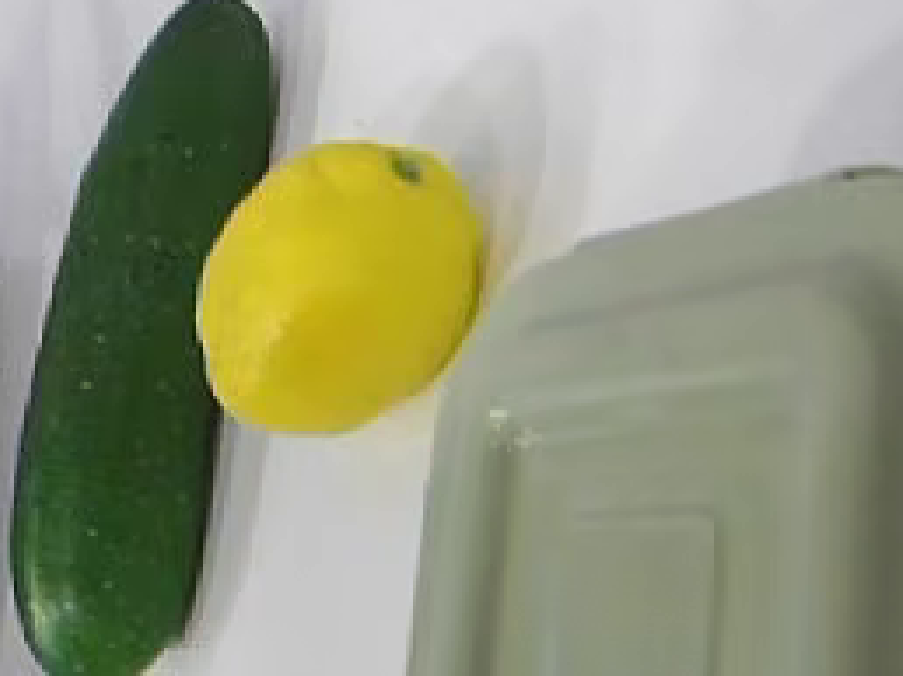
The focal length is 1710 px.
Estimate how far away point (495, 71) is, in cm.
34.6
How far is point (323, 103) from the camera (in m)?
0.41
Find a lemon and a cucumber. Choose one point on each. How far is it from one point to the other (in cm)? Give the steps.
Lemon: pixel (344, 264), depth ≈ 30.9 cm
Cucumber: pixel (120, 422), depth ≈ 39.4 cm
Gap in the image plane ≈ 6.5 cm
Depth gap = 39.4 − 30.9 = 8.5 cm
Total distance = √(gap in the image plane² + depth gap²) = √(6.5² + 8.5²) = 10.7 cm
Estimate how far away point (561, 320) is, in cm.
20.9
